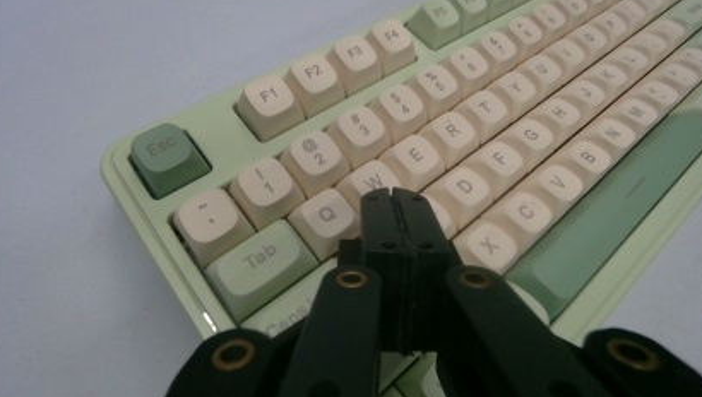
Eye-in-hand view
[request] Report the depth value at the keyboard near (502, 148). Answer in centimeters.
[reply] 13 cm
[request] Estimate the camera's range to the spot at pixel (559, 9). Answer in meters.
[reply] 0.17 m
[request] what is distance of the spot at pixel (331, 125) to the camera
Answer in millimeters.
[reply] 129 mm
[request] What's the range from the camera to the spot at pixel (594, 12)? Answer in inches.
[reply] 7 in
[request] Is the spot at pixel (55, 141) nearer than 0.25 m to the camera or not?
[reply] yep
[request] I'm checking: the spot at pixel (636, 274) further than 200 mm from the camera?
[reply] nope
